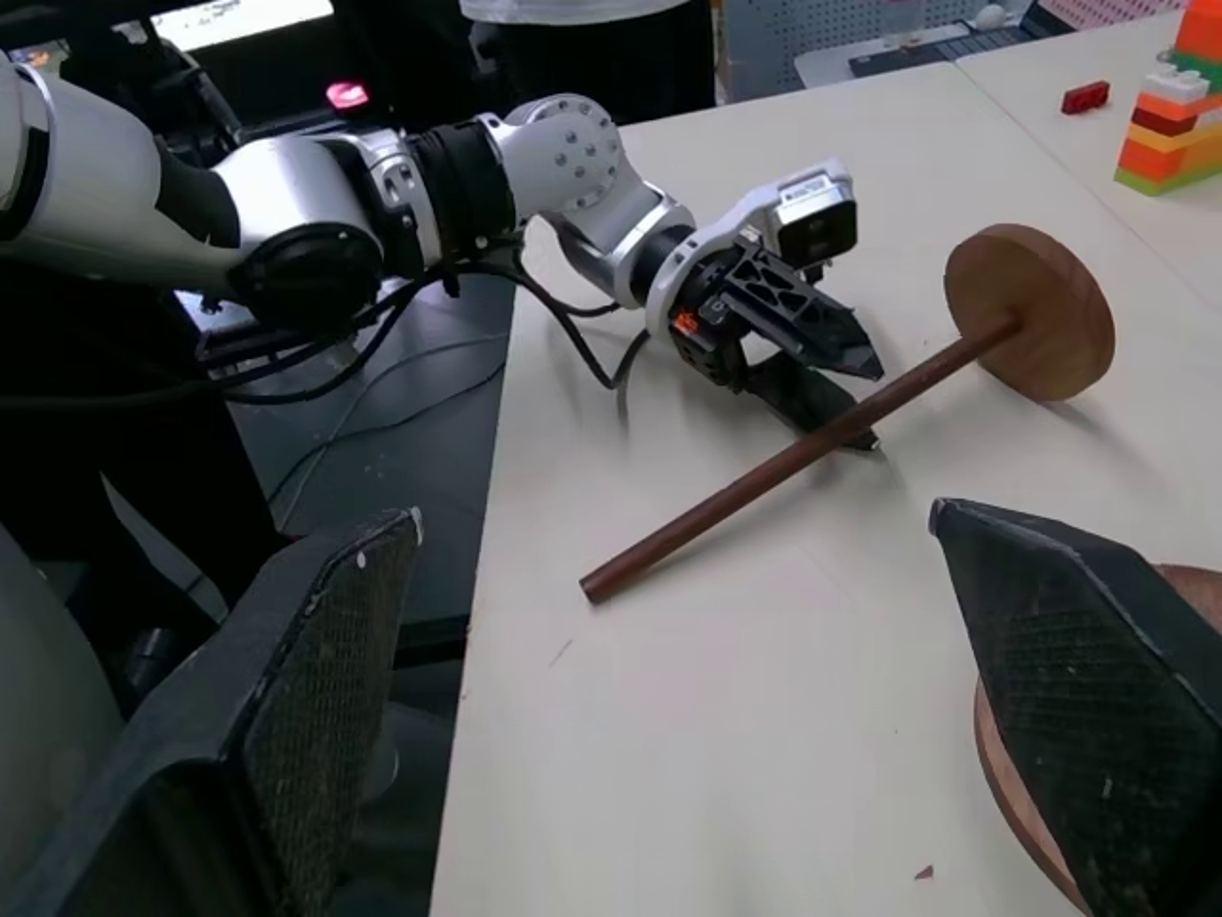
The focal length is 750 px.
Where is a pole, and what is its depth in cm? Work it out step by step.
Position in the image: (802, 449)
Edge pixels: (586, 593), (1014, 318)
Span in pixels = √((1014 - 586)² + (593 - 318)²) = 509 px
Real span ≈ 22.5 cm
Depth = focal length · real span / span in pixels = 750 · 22.5 / 509 = 33.2 cm
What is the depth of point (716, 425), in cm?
38.5
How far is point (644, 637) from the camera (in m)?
0.308
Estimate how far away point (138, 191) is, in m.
0.279
